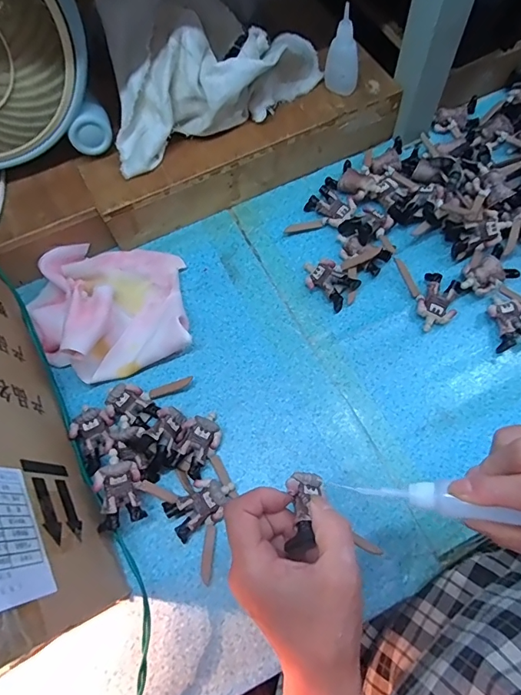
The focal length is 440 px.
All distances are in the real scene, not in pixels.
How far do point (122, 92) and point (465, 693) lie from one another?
1.761ft

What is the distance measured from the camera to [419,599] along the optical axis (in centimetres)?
34.6

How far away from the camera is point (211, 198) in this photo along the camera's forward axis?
48.6 cm

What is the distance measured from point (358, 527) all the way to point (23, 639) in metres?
0.252

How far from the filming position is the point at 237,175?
1.543 ft

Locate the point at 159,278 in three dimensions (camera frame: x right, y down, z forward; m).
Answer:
(-0.102, -0.070, 0.452)

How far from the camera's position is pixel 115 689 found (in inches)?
13.05

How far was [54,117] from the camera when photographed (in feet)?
1.357

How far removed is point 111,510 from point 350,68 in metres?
0.475

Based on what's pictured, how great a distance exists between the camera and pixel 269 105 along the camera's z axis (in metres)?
0.461

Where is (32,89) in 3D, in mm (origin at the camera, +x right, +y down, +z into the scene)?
(-194, -220, 387)

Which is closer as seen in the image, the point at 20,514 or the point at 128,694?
the point at 20,514

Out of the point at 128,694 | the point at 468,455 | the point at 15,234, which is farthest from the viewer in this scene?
the point at 15,234

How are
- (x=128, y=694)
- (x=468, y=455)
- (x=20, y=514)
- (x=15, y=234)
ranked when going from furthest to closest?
(x=15, y=234) → (x=468, y=455) → (x=128, y=694) → (x=20, y=514)

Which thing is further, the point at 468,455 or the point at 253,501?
the point at 468,455

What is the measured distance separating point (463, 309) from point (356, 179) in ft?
0.592

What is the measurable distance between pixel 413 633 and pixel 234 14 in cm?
57.4

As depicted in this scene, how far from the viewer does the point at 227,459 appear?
0.394m

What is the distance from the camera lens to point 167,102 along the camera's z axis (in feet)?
1.397

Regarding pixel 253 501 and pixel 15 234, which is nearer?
pixel 253 501

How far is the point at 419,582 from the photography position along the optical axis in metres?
0.347

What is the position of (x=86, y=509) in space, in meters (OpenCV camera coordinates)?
(-0.138, 0.130, 0.351)

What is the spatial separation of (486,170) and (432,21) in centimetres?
14.8
